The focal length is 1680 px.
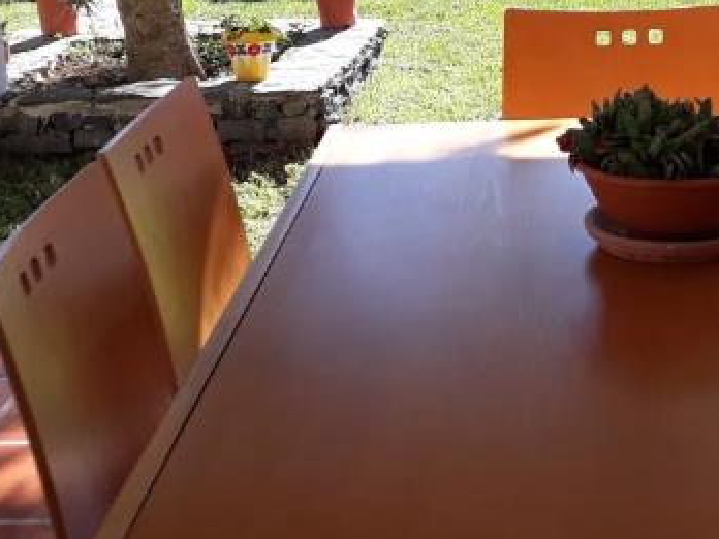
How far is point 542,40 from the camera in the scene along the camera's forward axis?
3.27m

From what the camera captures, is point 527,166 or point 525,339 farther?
point 527,166

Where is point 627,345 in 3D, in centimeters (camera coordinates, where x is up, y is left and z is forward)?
(-8, -28, 174)

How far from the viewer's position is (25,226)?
180 cm

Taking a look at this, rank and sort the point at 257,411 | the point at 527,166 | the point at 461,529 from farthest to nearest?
the point at 527,166 → the point at 257,411 → the point at 461,529

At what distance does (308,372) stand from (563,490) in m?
0.40

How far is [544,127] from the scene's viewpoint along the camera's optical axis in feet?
9.38

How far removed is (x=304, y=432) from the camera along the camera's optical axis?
5.15 ft

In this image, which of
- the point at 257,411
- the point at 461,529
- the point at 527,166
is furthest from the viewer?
the point at 527,166

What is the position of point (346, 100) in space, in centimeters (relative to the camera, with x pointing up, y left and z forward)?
(66, 5, 655)

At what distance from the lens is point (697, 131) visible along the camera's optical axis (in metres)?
1.99

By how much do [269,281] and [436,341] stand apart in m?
0.33

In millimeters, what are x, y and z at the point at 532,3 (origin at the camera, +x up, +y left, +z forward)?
(1377, -890, 8564)

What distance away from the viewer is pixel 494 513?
136cm

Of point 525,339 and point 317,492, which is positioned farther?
point 525,339

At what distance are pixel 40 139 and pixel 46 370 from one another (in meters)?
4.72

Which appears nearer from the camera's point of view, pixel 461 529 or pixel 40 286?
pixel 461 529

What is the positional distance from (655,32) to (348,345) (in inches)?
68.6

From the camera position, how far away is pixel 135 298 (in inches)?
84.3

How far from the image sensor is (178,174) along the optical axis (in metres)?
2.45

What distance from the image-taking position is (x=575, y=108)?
3.26 m

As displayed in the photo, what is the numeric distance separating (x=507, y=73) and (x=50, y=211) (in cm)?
155

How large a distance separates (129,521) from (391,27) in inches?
274
